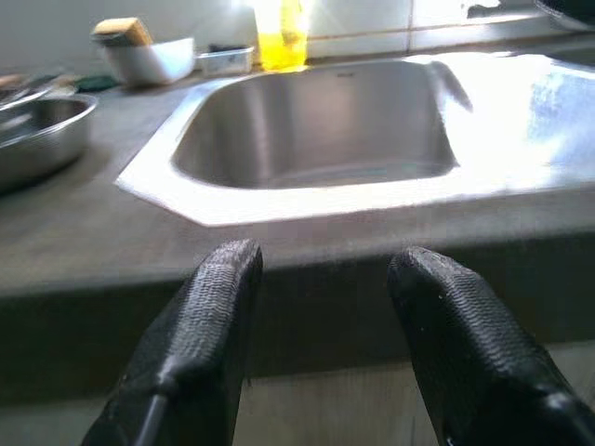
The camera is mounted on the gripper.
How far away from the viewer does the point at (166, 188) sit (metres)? 0.223m.
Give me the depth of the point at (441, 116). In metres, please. 0.595m.
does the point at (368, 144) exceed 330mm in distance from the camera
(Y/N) Y.
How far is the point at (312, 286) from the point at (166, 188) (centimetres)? 11.8cm.
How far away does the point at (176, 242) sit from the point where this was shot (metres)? 0.169m.
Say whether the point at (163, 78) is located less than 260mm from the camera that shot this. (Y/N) N.
